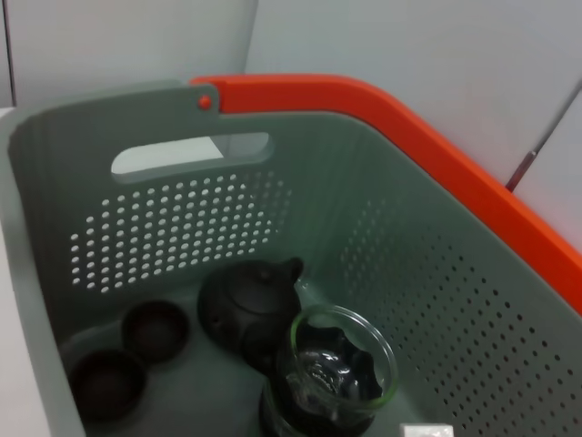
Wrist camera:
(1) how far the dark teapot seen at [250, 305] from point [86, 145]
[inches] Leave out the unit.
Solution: 6.3
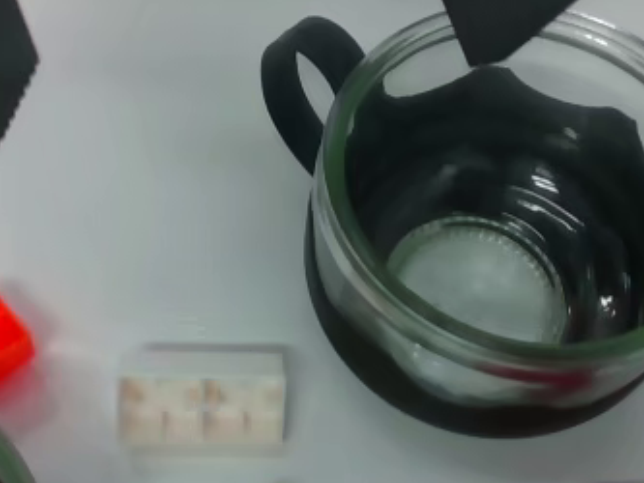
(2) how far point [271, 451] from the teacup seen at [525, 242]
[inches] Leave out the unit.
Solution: 2.9
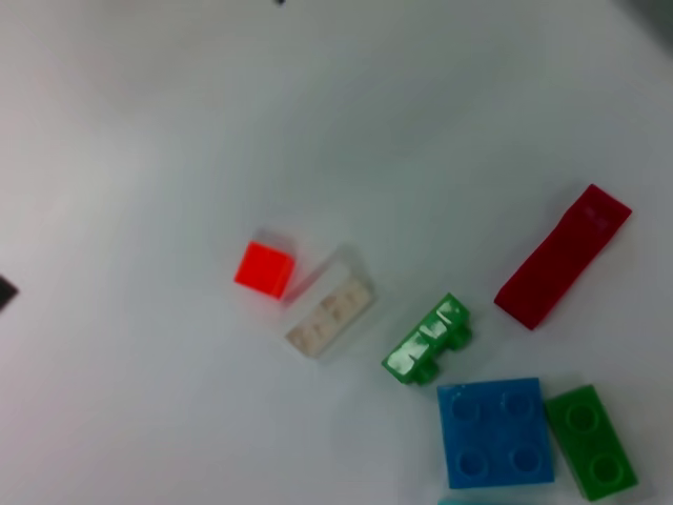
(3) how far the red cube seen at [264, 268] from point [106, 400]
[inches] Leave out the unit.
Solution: 2.9
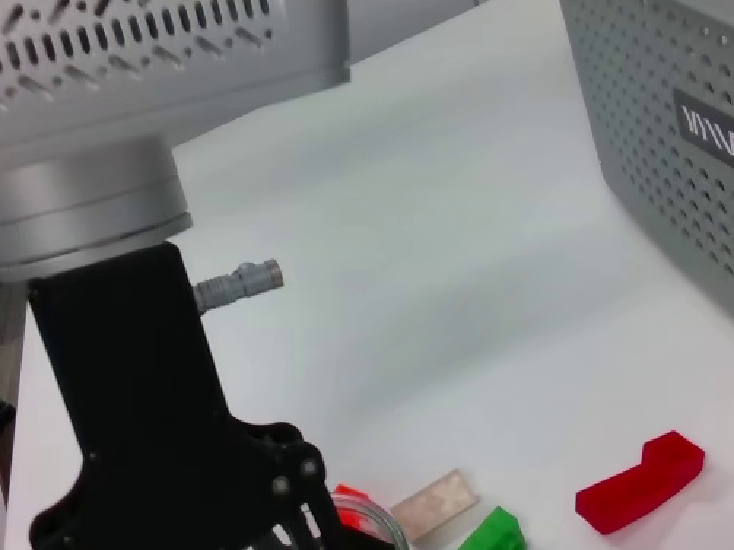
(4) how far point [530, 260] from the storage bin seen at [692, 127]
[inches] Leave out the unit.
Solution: 5.6
